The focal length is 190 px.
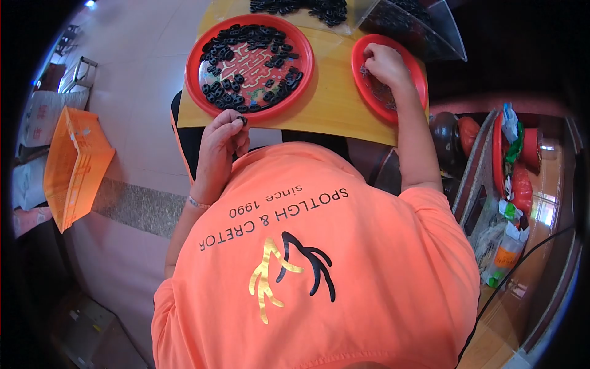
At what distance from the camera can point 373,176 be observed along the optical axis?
993 mm

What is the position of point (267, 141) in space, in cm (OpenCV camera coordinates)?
(-12.4, -20.2, 66.8)

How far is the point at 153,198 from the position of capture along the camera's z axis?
2.596 feet

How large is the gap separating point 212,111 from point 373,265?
0.333 m

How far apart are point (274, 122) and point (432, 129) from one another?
0.821m

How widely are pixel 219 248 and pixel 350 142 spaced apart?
860mm

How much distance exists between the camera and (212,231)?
184mm

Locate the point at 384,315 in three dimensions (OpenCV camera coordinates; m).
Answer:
(0.068, 0.096, 0.119)

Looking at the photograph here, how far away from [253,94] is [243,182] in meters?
0.183

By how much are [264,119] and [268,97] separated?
0.143ft

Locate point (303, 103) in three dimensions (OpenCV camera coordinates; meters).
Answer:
(0.006, -0.181, 0.335)

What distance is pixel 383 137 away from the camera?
15.02 inches

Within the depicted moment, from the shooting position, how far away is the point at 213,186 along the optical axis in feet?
0.846

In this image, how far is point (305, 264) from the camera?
0.157 m

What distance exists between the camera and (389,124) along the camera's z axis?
0.370 m

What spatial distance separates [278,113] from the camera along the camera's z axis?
329 millimetres

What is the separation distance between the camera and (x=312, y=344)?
0.380ft

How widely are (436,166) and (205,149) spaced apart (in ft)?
1.275
